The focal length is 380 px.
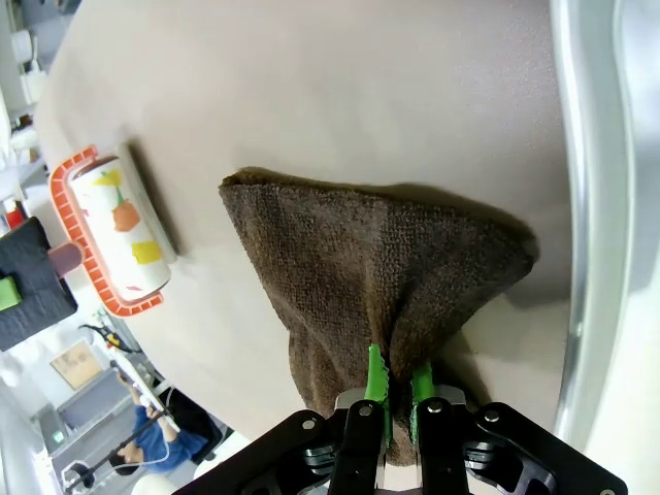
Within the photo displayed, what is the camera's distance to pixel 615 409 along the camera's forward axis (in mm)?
113

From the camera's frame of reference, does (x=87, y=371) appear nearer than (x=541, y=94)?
No

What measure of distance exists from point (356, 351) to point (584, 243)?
0.346 ft

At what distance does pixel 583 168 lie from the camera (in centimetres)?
7.4

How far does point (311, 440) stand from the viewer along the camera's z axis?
8.9 cm

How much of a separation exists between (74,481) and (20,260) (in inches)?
83.78

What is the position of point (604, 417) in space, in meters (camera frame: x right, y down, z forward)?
(0.119, 0.067, 0.118)

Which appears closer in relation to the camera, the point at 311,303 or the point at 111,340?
the point at 311,303

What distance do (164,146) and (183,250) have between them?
91 mm

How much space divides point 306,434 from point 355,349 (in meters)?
0.07

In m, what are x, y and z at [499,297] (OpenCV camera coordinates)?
(0.065, 0.014, 0.129)

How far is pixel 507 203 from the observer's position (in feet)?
0.36

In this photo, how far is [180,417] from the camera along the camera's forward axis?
7.532 ft

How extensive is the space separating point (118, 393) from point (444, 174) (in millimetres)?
4978

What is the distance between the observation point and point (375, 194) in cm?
13.3

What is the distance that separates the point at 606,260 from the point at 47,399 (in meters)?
5.35

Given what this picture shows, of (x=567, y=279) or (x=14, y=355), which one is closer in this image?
(x=567, y=279)

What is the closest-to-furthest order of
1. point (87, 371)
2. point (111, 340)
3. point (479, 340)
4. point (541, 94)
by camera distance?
point (541, 94) → point (479, 340) → point (111, 340) → point (87, 371)

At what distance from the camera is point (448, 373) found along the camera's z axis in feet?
0.55

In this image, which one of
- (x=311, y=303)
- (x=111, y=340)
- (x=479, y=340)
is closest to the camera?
(x=479, y=340)

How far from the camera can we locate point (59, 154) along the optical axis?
43.2 cm

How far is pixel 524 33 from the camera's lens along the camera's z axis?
7.9cm

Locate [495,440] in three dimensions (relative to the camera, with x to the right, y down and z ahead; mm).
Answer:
(45, 47, 83)
